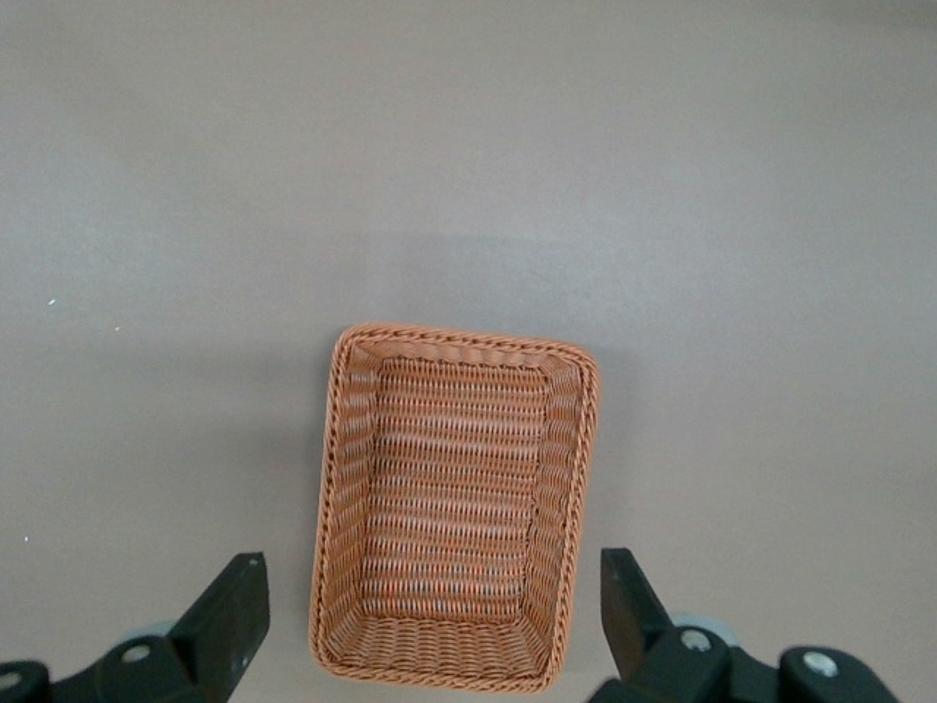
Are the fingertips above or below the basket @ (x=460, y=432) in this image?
Below.
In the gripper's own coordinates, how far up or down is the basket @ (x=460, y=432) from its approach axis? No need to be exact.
Down by 7 centimetres.
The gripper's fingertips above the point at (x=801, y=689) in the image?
Yes.
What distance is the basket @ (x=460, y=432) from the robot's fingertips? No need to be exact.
About 41 centimetres.
